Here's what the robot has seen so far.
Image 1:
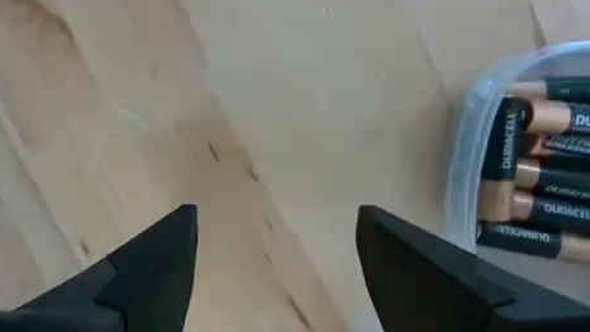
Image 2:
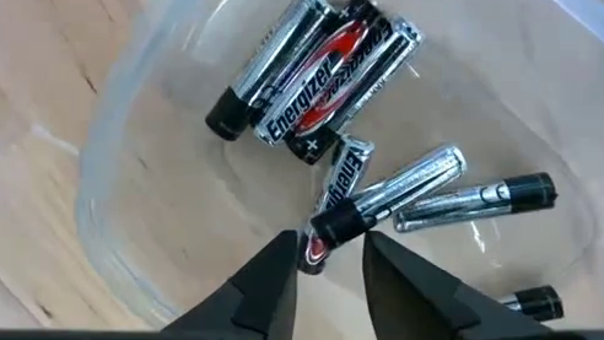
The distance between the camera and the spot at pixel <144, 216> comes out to 12.9 cm.
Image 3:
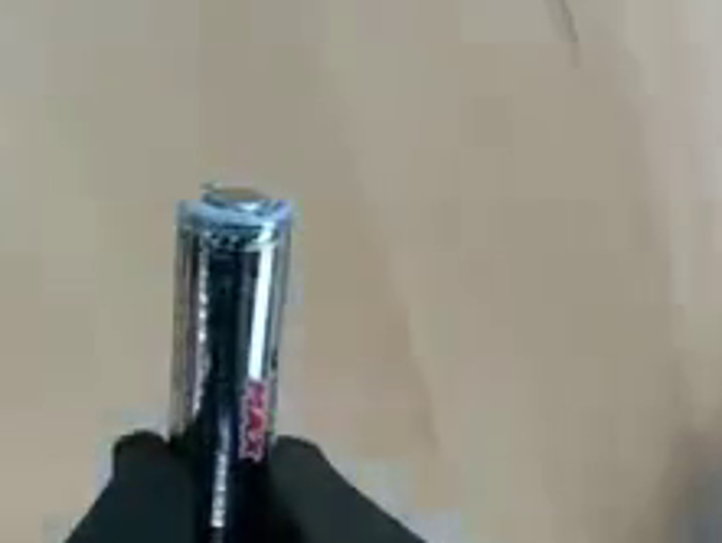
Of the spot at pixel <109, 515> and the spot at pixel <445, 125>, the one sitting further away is the spot at pixel <445, 125>.
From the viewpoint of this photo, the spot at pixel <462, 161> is 19.0 cm away.
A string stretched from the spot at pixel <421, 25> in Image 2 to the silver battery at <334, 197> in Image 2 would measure 5.1 cm.
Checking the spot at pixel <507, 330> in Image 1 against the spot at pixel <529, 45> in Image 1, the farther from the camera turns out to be the spot at pixel <529, 45> in Image 1.
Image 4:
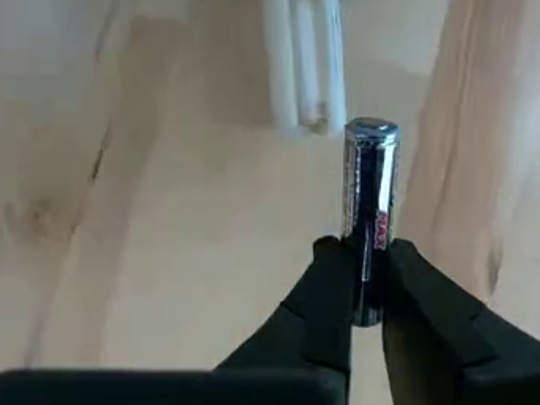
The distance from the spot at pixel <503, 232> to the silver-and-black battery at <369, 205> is 10.7 cm.
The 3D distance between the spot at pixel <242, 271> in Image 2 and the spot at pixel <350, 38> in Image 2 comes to 6.2 cm.
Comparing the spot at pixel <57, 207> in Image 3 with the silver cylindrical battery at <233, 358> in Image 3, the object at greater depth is the spot at pixel <57, 207> in Image 3.
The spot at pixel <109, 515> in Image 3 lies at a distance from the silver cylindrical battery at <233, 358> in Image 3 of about 2.0 cm.
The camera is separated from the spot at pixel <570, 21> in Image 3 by 19.2 cm.
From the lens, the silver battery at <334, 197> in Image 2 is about 11.5 cm away.
